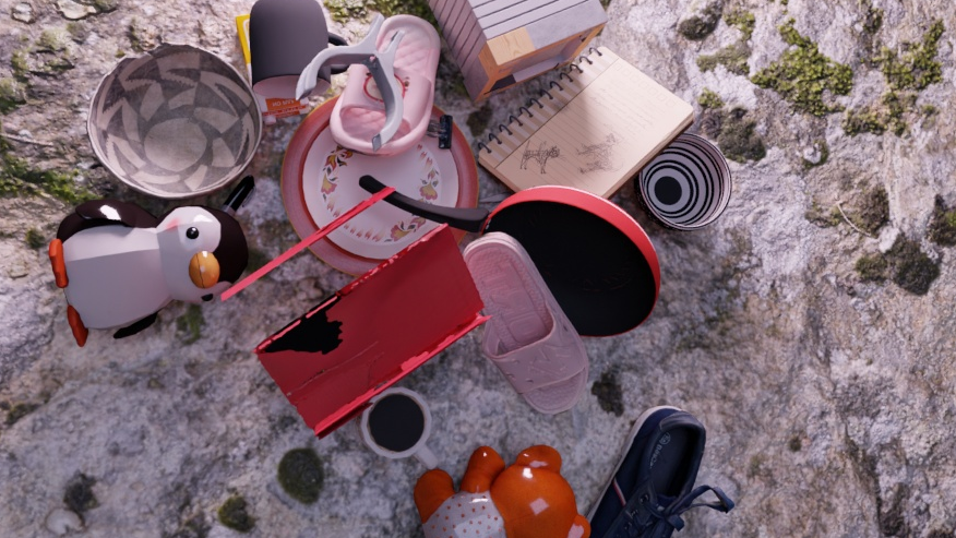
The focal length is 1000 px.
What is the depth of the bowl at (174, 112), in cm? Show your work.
Edges: (87, 123), (262, 123)
Physical size ≈ 19.3 cm
Size in the image = 262 − 87 = 175 px
Depth = focal length × physical size / size in the image = 1000 × 19.3 / 175 = 110.3 cm
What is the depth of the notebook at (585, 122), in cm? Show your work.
Edges: (513, 191), (648, 75)
Physical size ≈ 21.4 cm
Size in the image = √((648 − 513)² + (191 − 75)²) = 178 px
Depth = focal length × physical size / size in the image = 1000 × 21.4 / 178 = 120.2 cm
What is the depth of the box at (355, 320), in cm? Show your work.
Edges: (283, 394), (469, 271)
Physical size ≈ 22.2 cm
Size in the image = √((469 − 283)² + (394 − 271)²) = 223 px
Depth = focal length × physical size / size in the image = 1000 × 22.2 / 223 = 99.6 cm
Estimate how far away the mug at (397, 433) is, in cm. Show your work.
Edges: (397, 387), (397, 459)
Physical size ≈ 7.9 cm
Size in the image = 459 − 387 = 72 px
Depth = focal length × physical size / size in the image = 1000 × 7.9 / 72 = 109.7 cm
